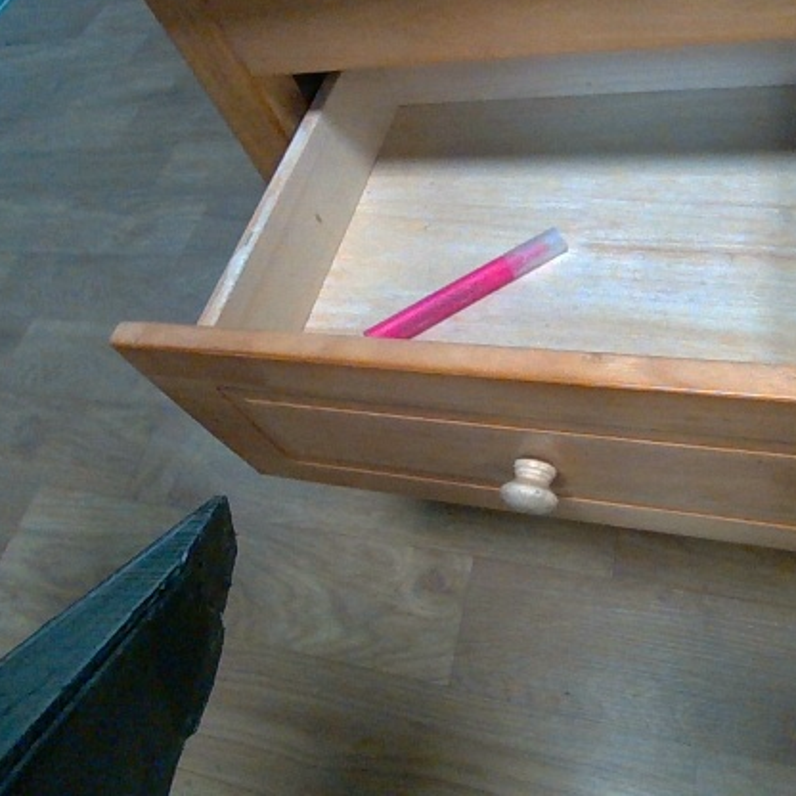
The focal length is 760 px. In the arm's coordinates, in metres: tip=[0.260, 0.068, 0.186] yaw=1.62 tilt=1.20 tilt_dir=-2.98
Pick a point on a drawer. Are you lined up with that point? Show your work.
Drawer: pixel (622, 381)
Spot straight below the gripper: below the image
Error right in the image ≈ 0.009 m
Error up in the image ≈ 0.106 m
Image right, in the arm's axes = (cos(yaw), sin(yaw)) = (cos(1.62), sin(1.62)) = (-0.049, 0.999)
Image up, in the arm's axes = (-sin(yaw), cos(yaw)) = (-0.999, -0.049)
Move = error right × image right + error up × image up = 0.009 × (-0.049, 0.999) + 0.106 × (-0.999, -0.049) = (-0.106, 0.004) m
New position = tip + move = (0.260, 0.068) + (-0.106, 0.004) = (0.154, 0.072) m
Distance to move = √((-0.106)² + 0.004²) = 0.106 m
Lined up (within 0.02 m)? 0.106 ≥ 0.02, so no
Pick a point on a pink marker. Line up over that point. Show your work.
Pink marker: pixel (464, 284)
Spot straight below the gripper: below the image
Error right in the image ≈ -0.073 m
Error up in the image ≈ 0.242 m
Image right, in the arm's axes = (cos(yaw), sin(yaw)) = (cos(1.62), sin(1.62)) = (-0.049, 0.999)
Image up, in the arm's axes = (-sin(yaw), cos(yaw)) = (-0.999, -0.049)
Move = error right × image right + error up × image up = -0.073 × (-0.049, 0.999) + 0.242 × (-0.999, -0.049) = (-0.238, -0.085) m
New position = tip + move = (0.260, 0.068) + (-0.238, -0.085) = (0.022, -0.017) m
Distance to move = √((-0.238)² + (-0.085)²) = 0.253 m
Lined up before moving (within 0.02 m)? 0.253 ≥ 0.02, so no
